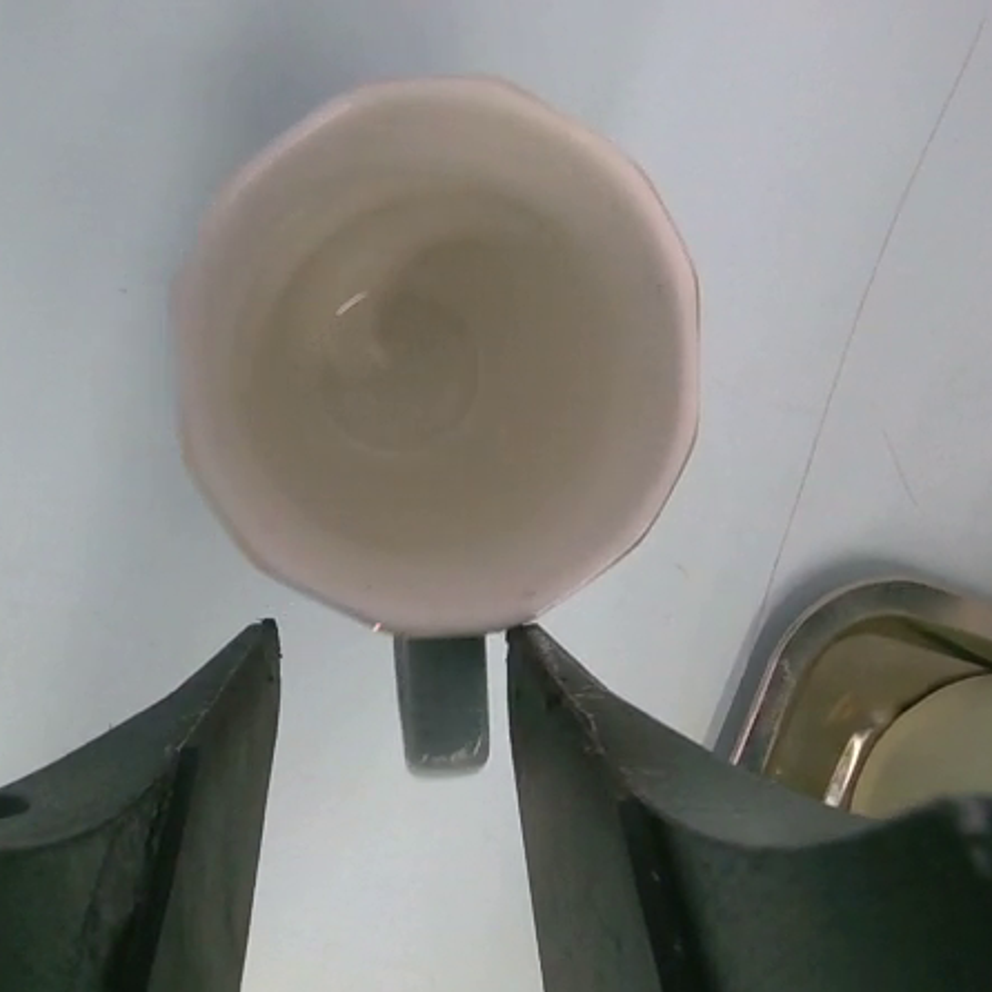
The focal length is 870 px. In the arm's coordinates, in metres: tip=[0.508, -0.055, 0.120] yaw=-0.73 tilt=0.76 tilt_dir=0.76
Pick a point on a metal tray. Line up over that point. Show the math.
Metal tray: pixel (875, 646)
Going straight down, the gripper lands at: (370, 560)
Error right in the image ≈ 0.152 m
Error up in the image ≈ -0.029 m
Image right, in the arm's axes = (cos(yaw), sin(yaw)) = (cos(-0.73), sin(-0.73)) = (0.745, -0.667)
Image up, in the arm's axes = (-sin(yaw), cos(yaw)) = (0.667, 0.745)
Move = error right × image right + error up × image up = 0.152 × (0.745, -0.667) + (-0.029) × (0.667, 0.745) = (0.094, -0.123) m
Goal = tip + move = (0.508, -0.055) + (0.094, -0.123) = (0.602, -0.178) m
Length of the move = √(0.094² + (-0.123)²) = 0.155 m
Lined up before the move (within 0.02 m)? 0.155 ≥ 0.02, so no
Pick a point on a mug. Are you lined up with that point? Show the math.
Mug: pixel (434, 299)
Going straight down, the gripper lands at: (370, 560)
Error right in the image ≈ 0.017 m
Error up in the image ≈ 0.071 m
Image right, in the arm's axes = (cos(yaw), sin(yaw)) = (cos(-0.73), sin(-0.73)) = (0.745, -0.667)
Image up, in the arm's axes = (-sin(yaw), cos(yaw)) = (0.667, 0.745)
Move = error right × image right + error up × image up = 0.017 × (0.745, -0.667) + 0.071 × (0.667, 0.745) = (0.060, 0.042) m
Goal = tip + move = (0.508, -0.055) + (0.060, 0.042) = (0.568, -0.013) m
Length of the move = √(0.060² + 0.042²) = 0.073 m
Lined up (within 0.02 m)? 0.073 ≥ 0.02, so no
